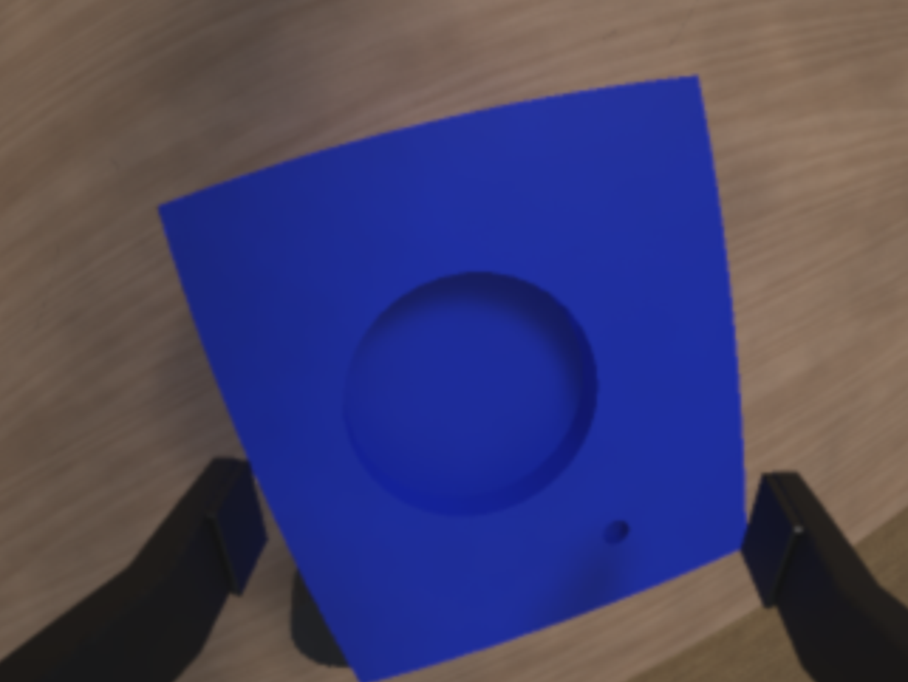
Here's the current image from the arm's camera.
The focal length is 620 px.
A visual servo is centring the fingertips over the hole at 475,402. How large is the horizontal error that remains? 0.9 cm
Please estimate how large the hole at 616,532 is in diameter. 0.7 cm
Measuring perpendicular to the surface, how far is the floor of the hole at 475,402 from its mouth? 0.9 cm
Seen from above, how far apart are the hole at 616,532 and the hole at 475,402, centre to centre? 4.9 cm
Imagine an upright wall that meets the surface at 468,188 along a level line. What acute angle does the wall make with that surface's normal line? 0°
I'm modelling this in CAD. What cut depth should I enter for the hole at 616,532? 0.3 cm
